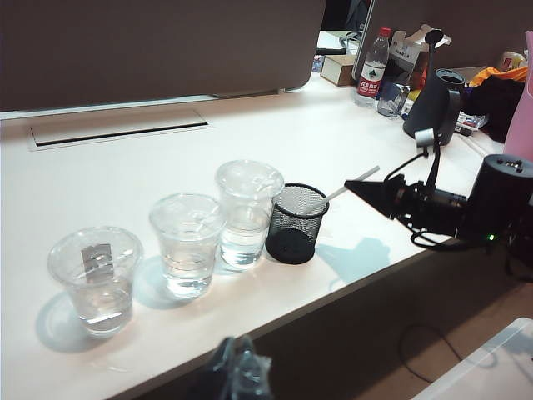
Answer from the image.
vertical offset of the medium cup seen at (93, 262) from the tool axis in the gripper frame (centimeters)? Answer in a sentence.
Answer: In the gripper frame, the vertical correction needed to align with the medium cup seen at (93, 262) is 18.5 centimeters down.
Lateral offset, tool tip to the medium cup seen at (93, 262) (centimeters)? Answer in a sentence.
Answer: The arm's lateral step to align the jaws with the medium cup seen at (93, 262) is 19.4 centimeters to the left.
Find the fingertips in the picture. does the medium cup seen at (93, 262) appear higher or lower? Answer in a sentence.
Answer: In the picture, the medium cup seen at (93, 262) appears higher than the fingertips.
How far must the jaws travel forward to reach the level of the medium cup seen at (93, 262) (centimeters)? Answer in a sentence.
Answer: The forward offset of the medium cup seen at (93, 262) from the gripper's fingertips along the gripper's pointing direction is 27.1 centimeters.
